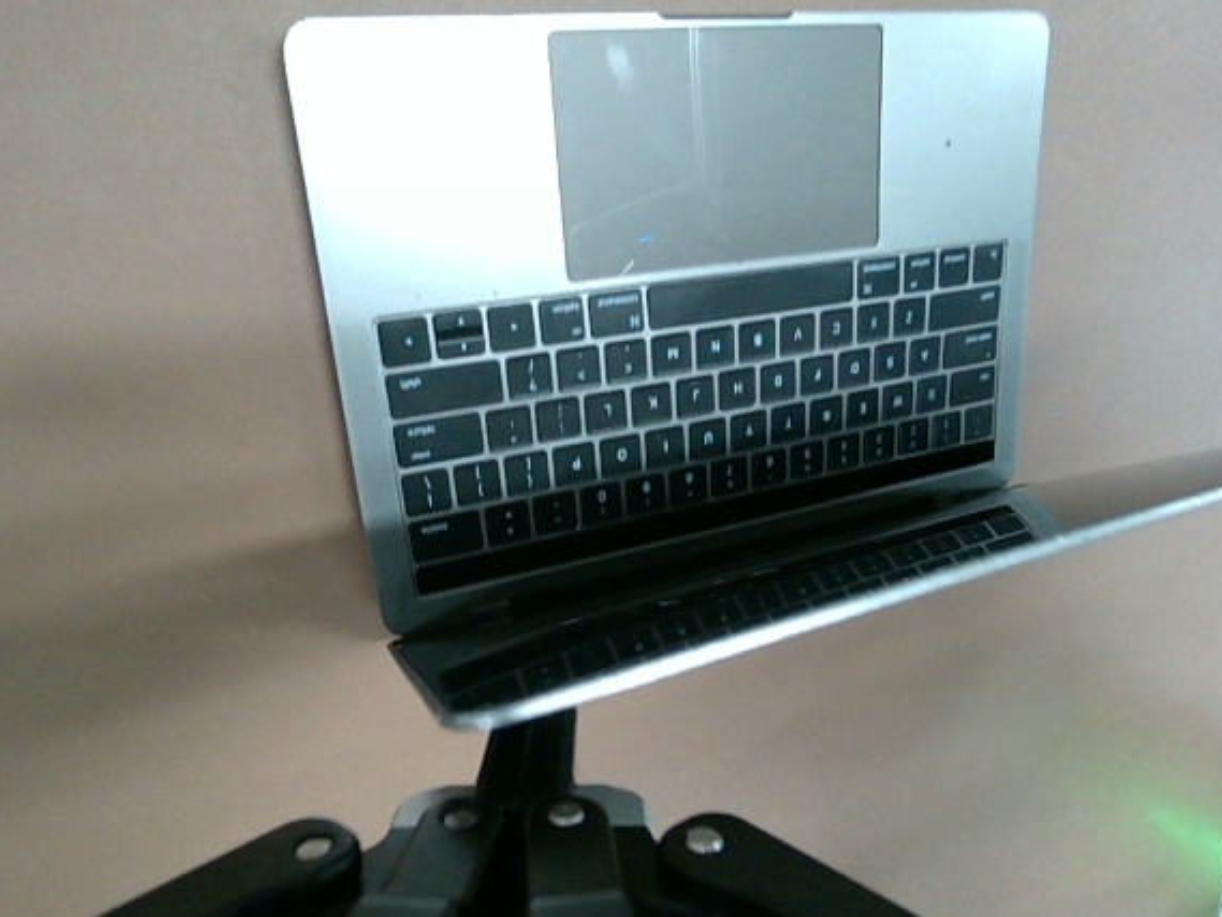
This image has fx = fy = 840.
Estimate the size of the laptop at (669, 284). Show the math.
Physical span ≈ 22.1 cm
Opposite edges: (665, 16), (677, 671)
Span in pixels = √((677 − 665)² + (671 − 16)²) = 655 px
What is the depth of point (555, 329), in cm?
30.3
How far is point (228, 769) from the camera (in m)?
0.310
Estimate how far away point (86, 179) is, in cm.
24.5
